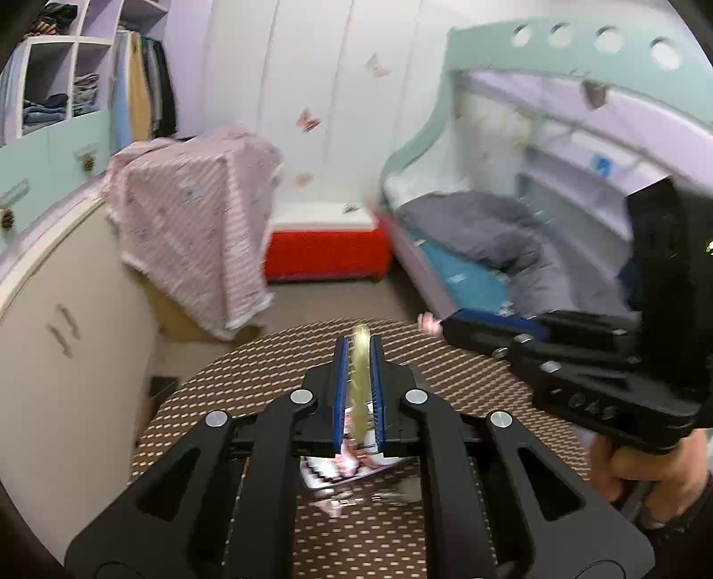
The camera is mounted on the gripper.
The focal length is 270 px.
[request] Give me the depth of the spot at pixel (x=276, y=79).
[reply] roughly 114 centimetres
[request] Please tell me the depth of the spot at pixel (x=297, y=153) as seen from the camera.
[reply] roughly 142 centimetres
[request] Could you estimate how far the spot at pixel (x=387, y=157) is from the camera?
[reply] roughly 157 centimetres
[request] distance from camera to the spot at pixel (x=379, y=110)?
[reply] roughly 138 centimetres
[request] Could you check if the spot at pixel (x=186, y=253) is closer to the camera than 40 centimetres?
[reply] nope
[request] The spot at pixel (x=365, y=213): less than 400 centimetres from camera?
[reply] yep
